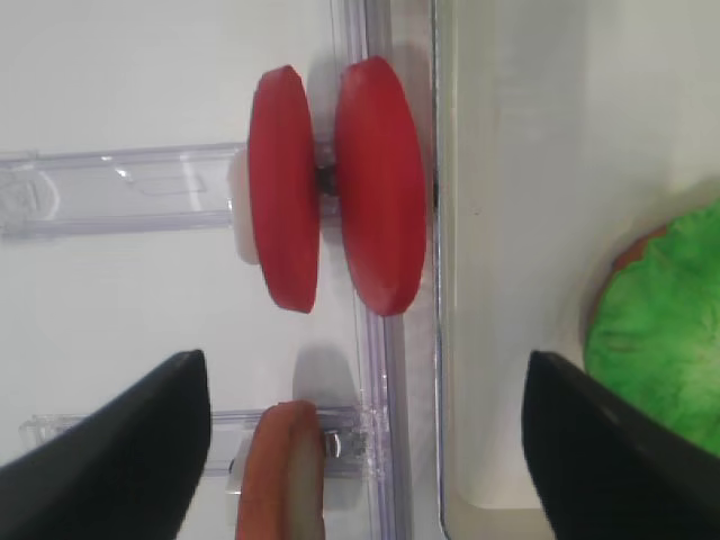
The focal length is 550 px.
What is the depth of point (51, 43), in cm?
21.8
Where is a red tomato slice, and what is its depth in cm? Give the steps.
Pixel: (281, 146)
Edges: (273, 71), (294, 310)
Size in pixels = √((294 - 273)² + (310 - 71)²) = 240 px
Actual size ≈ 7.2 cm
Distance from the camera = focal length × actual size / size in pixels = 550 × 7.2 / 240 = 16.5 cm
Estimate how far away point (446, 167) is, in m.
0.226
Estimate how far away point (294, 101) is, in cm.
17.4
